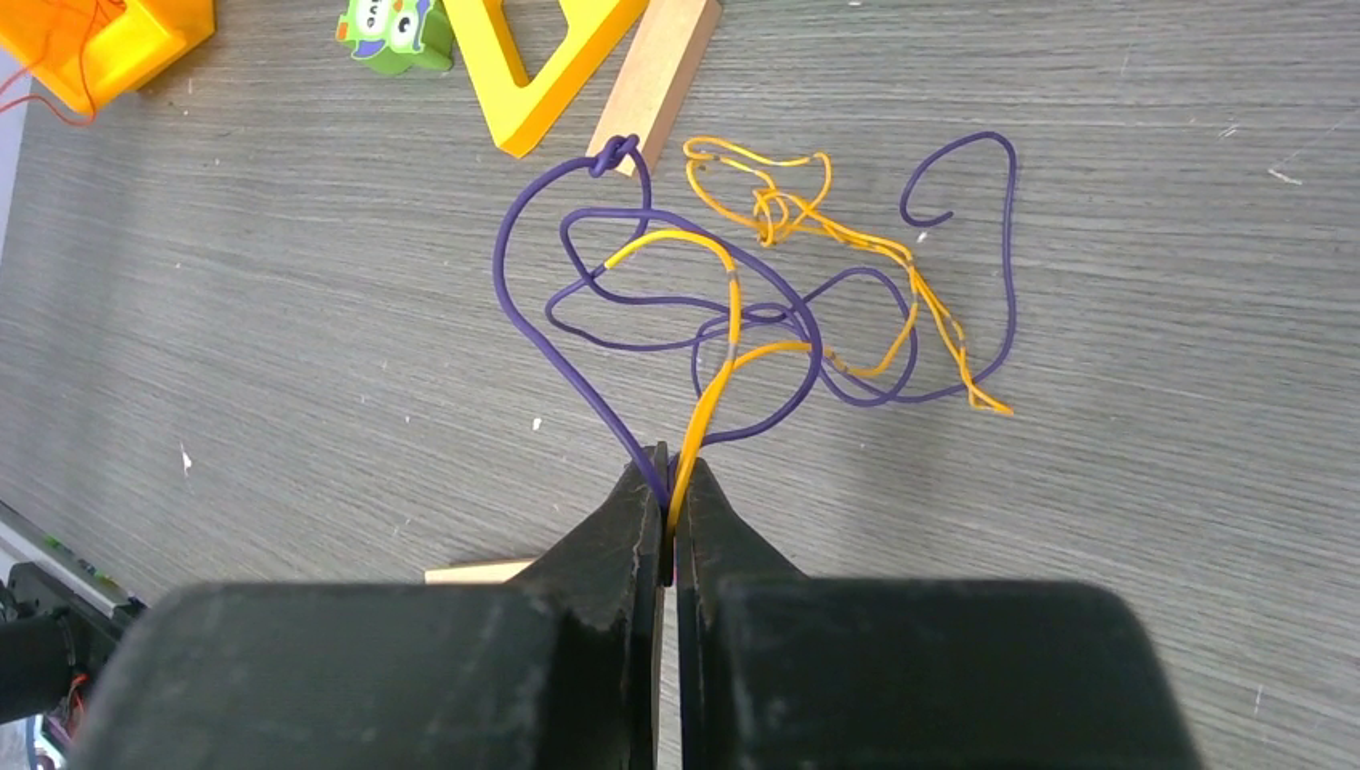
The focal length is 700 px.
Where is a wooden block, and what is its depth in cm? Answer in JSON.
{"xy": [658, 55], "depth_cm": 27.1}
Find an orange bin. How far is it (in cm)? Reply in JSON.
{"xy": [53, 32], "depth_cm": 43.9}
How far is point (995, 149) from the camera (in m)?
0.224
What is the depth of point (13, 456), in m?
0.539
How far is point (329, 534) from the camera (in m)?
0.363
